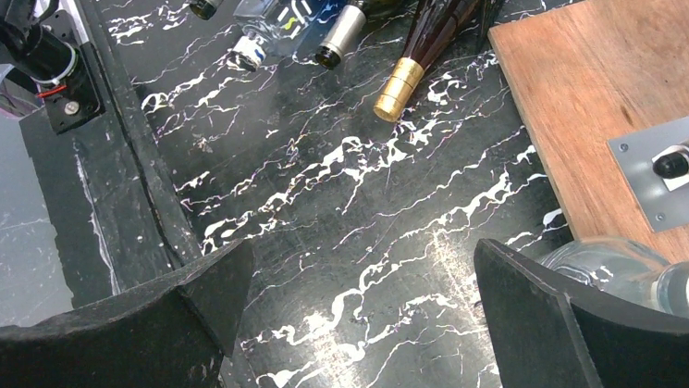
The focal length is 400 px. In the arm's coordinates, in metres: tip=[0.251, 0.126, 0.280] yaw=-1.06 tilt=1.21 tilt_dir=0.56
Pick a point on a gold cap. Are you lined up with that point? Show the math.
Gold cap: at (407, 72)
Spot straight below the gripper: (397, 300)
Error right in the picture ≈ 0.020 m
Error up in the picture ≈ 0.222 m
Picture right, in the arm's axes = (cos(yaw), sin(yaw)) = (cos(-1.06), sin(-1.06)) = (0.489, -0.872)
Picture up, in the arm's axes = (-sin(yaw), cos(yaw)) = (0.872, 0.489)
Move = error right * picture right + error up * picture up = 0.020 * (0.489, -0.872) + 0.222 * (0.872, 0.489) = (0.203, 0.091) m
Goal = tip + move = (0.251, 0.126) + (0.203, 0.091) = (0.454, 0.217) m
Distance to move = sqrt(0.203^2 + 0.091^2) = 0.222 m
Lined up (within 0.02 m)? 0.222 >= 0.02, so no
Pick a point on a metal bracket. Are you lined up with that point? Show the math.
Metal bracket: at (674, 208)
Spot straight below the gripper: (397, 300)
Error right in the picture ≈ 0.266 m
Error up in the picture ≈ 0.077 m
Picture right, in the arm's axes = (cos(yaw), sin(yaw)) = (cos(-1.06), sin(-1.06)) = (0.489, -0.872)
Picture up, in the arm's axes = (-sin(yaw), cos(yaw)) = (0.872, 0.489)
Move = error right * picture right + error up * picture up = 0.266 * (0.489, -0.872) + 0.077 * (0.872, 0.489) = (0.197, -0.194) m
Goal = tip + move = (0.251, 0.126) + (0.197, -0.194) = (0.448, -0.068) m
Distance to move = sqrt(0.197^2 + (-0.194)^2) = 0.276 m
Lined up (within 0.02 m)? 0.276 >= 0.02, so no
